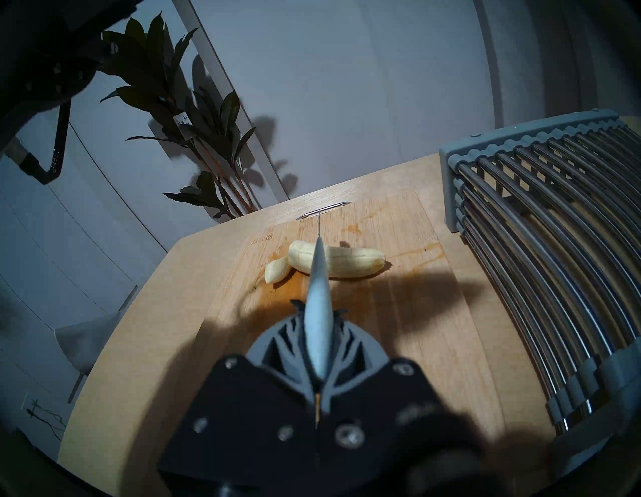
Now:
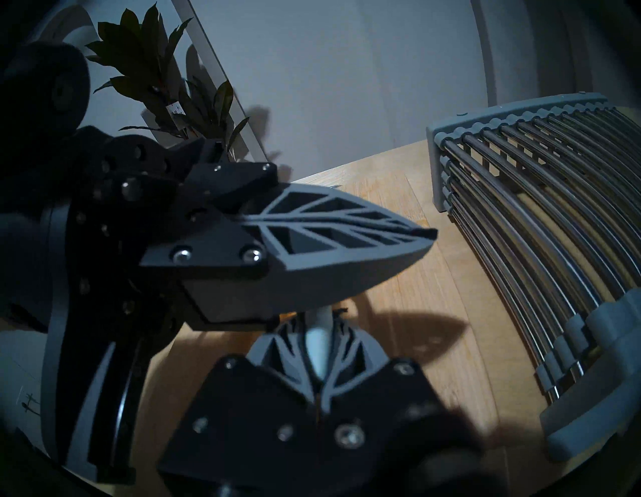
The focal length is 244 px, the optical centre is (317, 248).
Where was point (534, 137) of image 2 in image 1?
[548, 159]
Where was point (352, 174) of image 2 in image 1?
[362, 191]
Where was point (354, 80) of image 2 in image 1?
[360, 89]
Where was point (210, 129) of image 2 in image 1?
[217, 139]
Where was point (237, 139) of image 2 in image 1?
[243, 149]
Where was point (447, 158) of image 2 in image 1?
[461, 182]
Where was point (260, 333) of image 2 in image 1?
hidden
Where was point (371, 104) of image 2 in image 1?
[376, 112]
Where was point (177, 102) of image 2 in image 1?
[184, 113]
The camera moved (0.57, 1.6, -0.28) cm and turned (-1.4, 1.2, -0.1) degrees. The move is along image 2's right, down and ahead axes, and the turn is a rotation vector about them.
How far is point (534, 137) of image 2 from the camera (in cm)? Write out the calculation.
In image 1: (548, 159)
Lens distortion: too large to triangulate
Depth ≈ 15.6 cm
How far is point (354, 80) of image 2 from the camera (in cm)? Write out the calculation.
In image 1: (360, 89)
Lens distortion: too large to triangulate
Depth ≈ 124.5 cm
